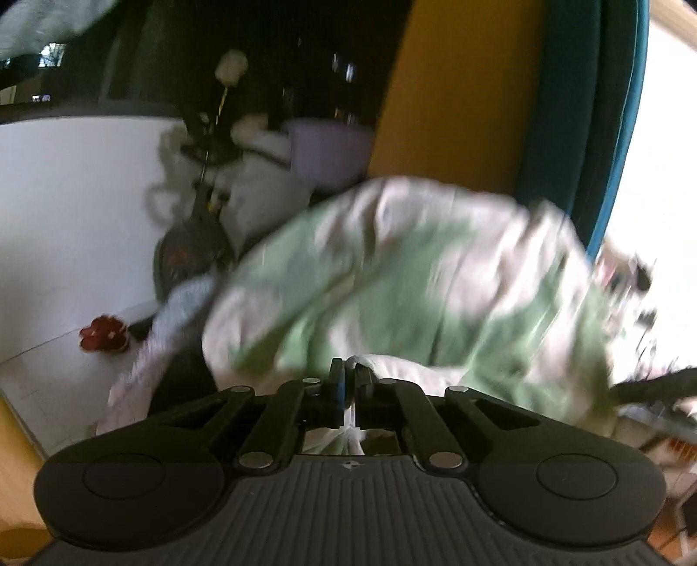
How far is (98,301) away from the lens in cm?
119.4

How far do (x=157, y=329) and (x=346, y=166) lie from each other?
2.062ft

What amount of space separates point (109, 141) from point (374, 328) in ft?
4.65

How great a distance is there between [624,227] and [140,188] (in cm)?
191.6

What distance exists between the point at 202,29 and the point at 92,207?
1.01 meters

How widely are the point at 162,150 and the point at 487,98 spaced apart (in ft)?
4.54

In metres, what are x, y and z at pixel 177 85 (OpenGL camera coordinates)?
(-0.822, 0.961, -1.155)

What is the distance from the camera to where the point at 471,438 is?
6.9 cm

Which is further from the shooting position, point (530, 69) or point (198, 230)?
point (198, 230)

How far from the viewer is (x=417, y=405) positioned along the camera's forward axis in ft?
0.27

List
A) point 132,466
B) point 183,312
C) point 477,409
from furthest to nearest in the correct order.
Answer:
point 183,312, point 477,409, point 132,466

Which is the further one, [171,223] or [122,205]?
[171,223]

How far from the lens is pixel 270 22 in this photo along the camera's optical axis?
4.195 ft

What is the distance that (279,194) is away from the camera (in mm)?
1411

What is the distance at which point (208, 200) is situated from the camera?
3.756 feet

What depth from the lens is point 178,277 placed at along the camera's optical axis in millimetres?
1294

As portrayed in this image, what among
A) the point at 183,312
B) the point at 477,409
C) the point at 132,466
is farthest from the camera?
the point at 183,312

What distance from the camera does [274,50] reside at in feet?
4.38

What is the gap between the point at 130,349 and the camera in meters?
1.17

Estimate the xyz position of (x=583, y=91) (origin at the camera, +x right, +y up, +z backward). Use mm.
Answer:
(326, 274, -298)

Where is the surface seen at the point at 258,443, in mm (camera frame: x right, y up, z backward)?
(-20, -34, -64)

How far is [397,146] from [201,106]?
1311 mm

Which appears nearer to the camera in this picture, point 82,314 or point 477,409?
point 477,409
